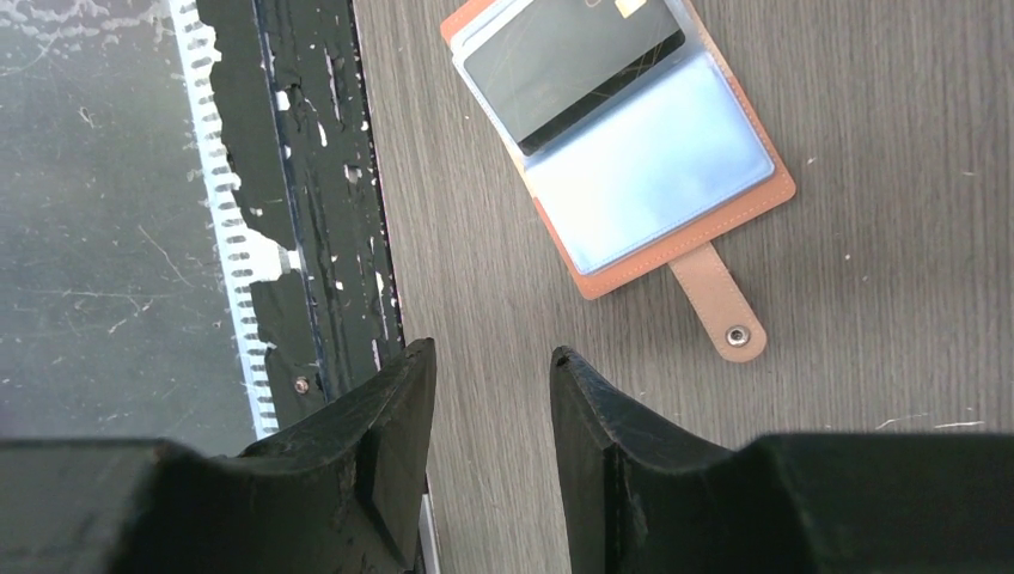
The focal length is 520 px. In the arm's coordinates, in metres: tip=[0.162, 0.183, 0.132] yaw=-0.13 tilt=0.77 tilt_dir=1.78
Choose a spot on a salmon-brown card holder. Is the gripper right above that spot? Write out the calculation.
Salmon-brown card holder: pixel (606, 90)
Spot straight below the gripper: (568, 292)
Error right in the picture ≈ 0.018 m
Error up in the picture ≈ 0.095 m
Picture right, in the arm's axes = (cos(yaw), sin(yaw)) = (cos(-0.13), sin(-0.13)) = (0.992, -0.130)
Picture up, in the arm's axes = (-sin(yaw), cos(yaw)) = (0.130, 0.992)
Move = error right × picture right + error up × picture up = 0.018 × (0.992, -0.130) + 0.095 × (0.130, 0.992) = (0.030, 0.092) m
Goal = tip + move = (0.162, 0.183) + (0.030, 0.092) = (0.192, 0.275) m
Length of the move = √(0.030² + 0.092²) = 0.097 m
Lined up (within 0.02 m)? 0.097 ≥ 0.02, so no
